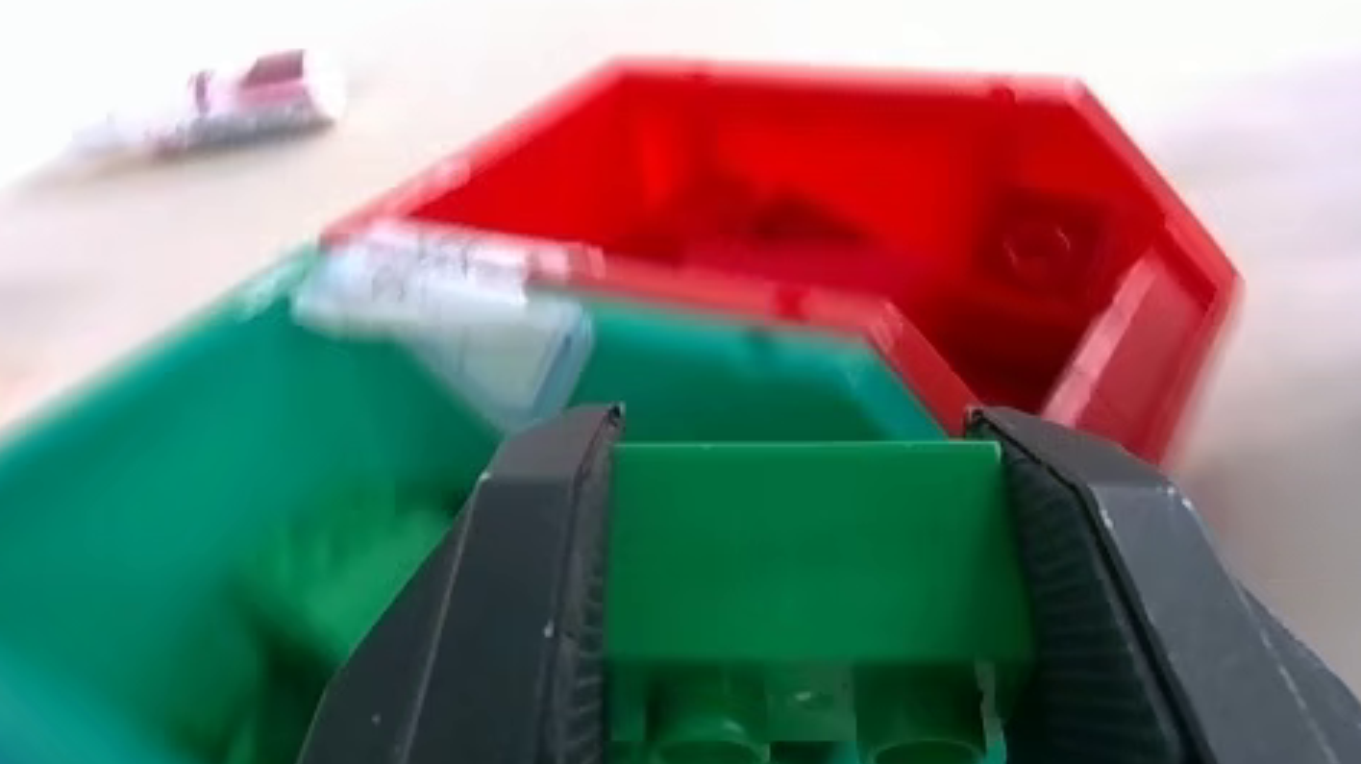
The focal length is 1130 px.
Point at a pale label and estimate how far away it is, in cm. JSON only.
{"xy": [445, 298], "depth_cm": 22.7}
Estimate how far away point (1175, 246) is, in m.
0.259
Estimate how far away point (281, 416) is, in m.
0.234
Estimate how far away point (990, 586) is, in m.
0.086
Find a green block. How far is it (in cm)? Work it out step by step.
Pixel: (803, 554)
Edge pixels: (816, 446), (819, 740)
Apparent span = sqrt((819 - 816)^2 + (740 - 446)^2) = 294 px
True span: about 2.4 cm
Distance from the camera = focal length * true span / apparent span = 1130 * 2.4 / 294 = 9.2 cm
